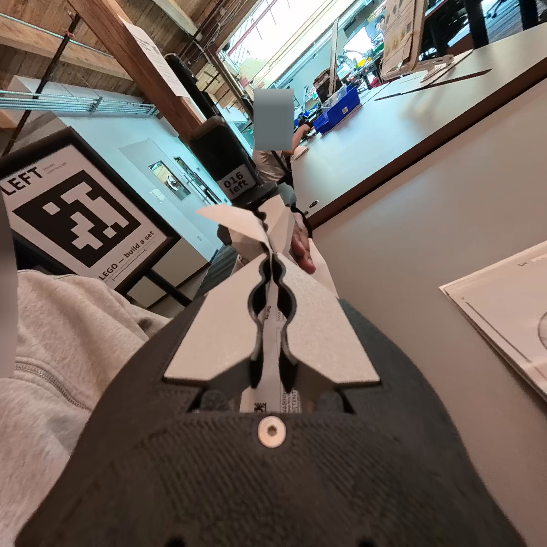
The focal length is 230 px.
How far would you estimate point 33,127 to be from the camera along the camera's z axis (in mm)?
3128

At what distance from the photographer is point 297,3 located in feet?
15.109

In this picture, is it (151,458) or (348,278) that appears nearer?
(151,458)

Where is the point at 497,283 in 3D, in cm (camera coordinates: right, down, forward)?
(23.8, 1.1, 24.4)

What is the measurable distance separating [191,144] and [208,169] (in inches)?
1.14

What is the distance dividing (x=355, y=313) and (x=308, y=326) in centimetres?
2.1

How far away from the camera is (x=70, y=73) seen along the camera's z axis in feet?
11.199

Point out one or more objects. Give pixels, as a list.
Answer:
- bag [272, 365]

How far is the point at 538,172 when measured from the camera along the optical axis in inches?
12.31

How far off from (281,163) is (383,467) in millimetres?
1905

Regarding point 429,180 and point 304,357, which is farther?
point 429,180

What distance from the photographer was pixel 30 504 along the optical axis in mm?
153

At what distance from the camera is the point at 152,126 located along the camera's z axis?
4.997m

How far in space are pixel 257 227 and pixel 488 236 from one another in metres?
0.316

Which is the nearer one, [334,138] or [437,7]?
[334,138]

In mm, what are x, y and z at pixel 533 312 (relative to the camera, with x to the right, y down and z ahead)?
(230, 34, 203)

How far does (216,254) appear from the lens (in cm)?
465.3

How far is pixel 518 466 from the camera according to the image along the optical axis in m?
0.157
